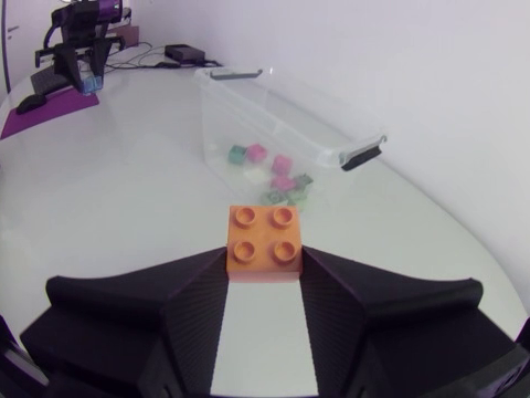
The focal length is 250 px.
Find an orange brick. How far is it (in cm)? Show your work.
Pixel: (264, 247)
Endpoints: (264, 207), (264, 281)
Apparent span = 281 − 207 = 74 px
Real span ≈ 3.2 cm
Distance from the camera = focal length × real span / apparent span = 250 × 3.2 / 74 = 10.8 cm
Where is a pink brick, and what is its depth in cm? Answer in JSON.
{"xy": [257, 153], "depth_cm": 32.6}
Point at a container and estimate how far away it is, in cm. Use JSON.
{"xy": [286, 150], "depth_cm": 28.0}
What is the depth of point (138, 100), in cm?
64.6
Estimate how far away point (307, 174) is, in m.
0.27
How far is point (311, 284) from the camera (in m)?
0.08
